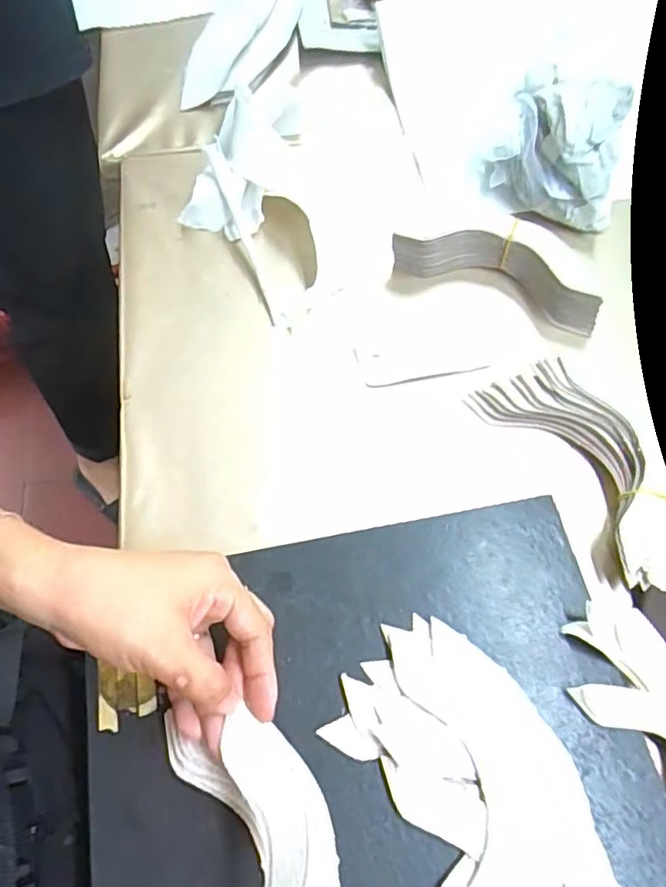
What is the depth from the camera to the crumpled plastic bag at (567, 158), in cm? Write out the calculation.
Opposite edges: (576, 67), (546, 219)
Physical size across the view ~ 13.3 cm
Size in pixels = sqrt((576 - 546)**2 + (219 - 67)**2) = 155 px
Focal length ~ 610 px
Depth = focal length * physical size / size in pixels = 610 * 13.3 / 155 = 52.3 cm
